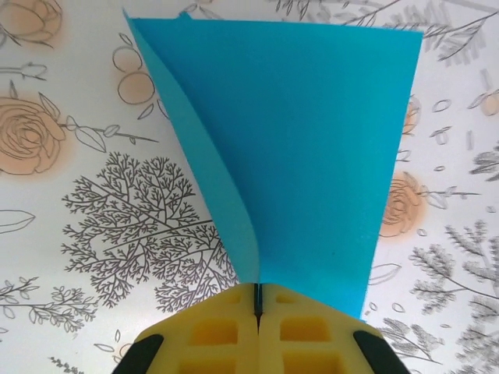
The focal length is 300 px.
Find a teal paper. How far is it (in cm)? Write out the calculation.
Location: (299, 104)
Edges: (227, 250), (277, 23)
Span in the image = √((277 - 227)² + (250 - 23)²) = 232 px
Actual span ≈ 9.0 cm
Depth = focal length · actual span / span in the image = 300 · 9.0 / 232 = 11.6 cm
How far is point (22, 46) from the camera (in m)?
0.100
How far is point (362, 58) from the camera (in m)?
0.121
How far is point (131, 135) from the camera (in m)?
0.110
